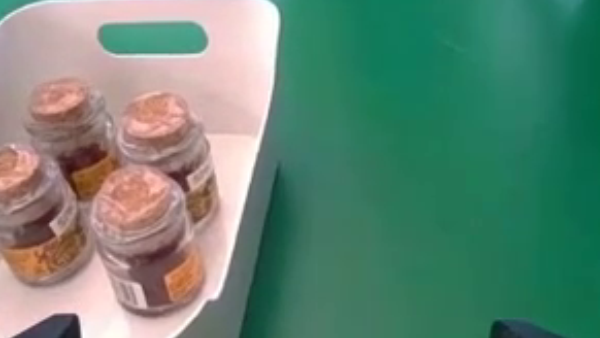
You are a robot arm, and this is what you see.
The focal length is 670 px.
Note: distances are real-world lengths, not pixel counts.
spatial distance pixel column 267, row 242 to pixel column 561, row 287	0.13 m
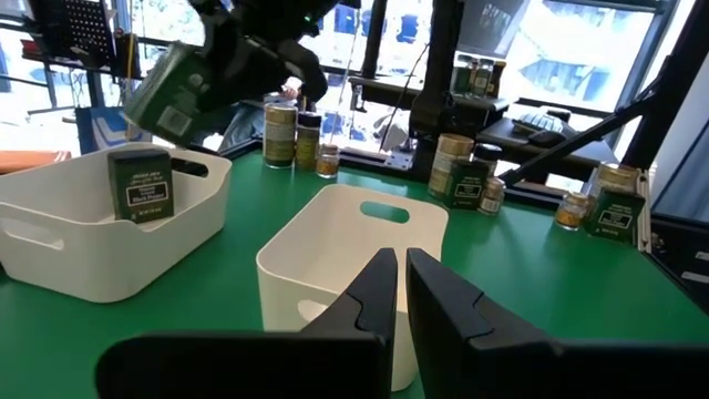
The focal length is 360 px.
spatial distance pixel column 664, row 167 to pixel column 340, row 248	2.94 m
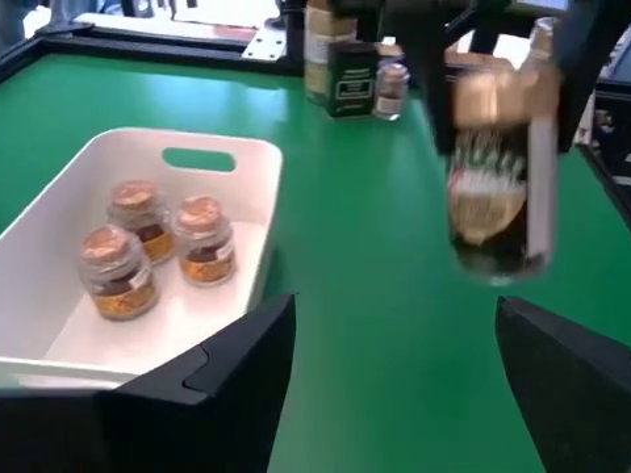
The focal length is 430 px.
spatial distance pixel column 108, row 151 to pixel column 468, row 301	0.30 m
